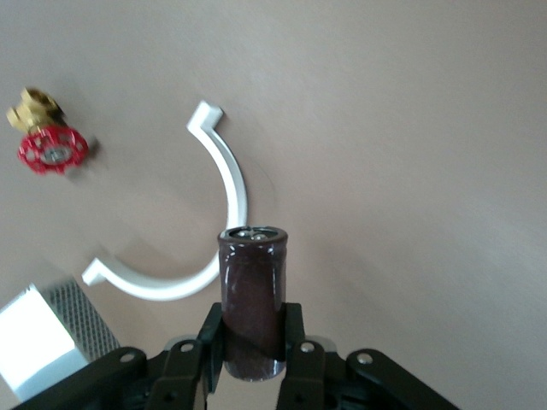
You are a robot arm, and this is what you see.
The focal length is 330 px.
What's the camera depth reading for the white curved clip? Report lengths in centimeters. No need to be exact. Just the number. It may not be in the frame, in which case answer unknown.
26
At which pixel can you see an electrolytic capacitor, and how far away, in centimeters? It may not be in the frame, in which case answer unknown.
(253, 291), 13 cm
